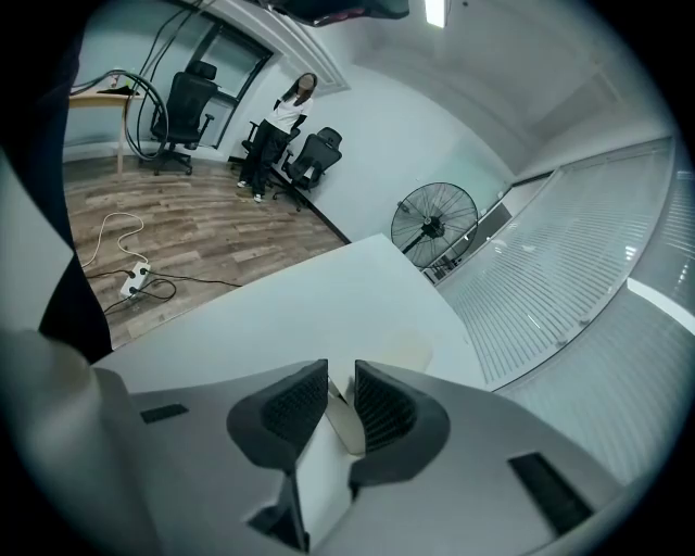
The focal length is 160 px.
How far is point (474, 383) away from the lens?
342mm

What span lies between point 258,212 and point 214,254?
966 mm

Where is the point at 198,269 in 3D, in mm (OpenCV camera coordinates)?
(-1122, -61, 992)

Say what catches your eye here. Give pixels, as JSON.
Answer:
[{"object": "case", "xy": [399, 351]}]

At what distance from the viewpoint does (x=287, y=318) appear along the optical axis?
0.199 meters

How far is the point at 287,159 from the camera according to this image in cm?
197.7

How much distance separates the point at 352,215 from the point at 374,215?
35.3 cm

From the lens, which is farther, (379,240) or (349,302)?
(379,240)

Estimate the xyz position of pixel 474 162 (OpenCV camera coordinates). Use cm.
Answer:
(162.8, -147.8, 151.6)

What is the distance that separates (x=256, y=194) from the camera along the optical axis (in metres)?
1.916

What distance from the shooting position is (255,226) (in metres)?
1.680

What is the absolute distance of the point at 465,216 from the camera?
1.162 metres

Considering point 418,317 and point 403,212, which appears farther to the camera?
point 403,212

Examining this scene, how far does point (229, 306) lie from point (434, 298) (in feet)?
2.138

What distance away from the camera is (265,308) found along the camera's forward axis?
191 millimetres

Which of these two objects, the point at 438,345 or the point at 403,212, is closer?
the point at 438,345

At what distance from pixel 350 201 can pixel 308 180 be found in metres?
0.689

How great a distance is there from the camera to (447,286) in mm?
1165
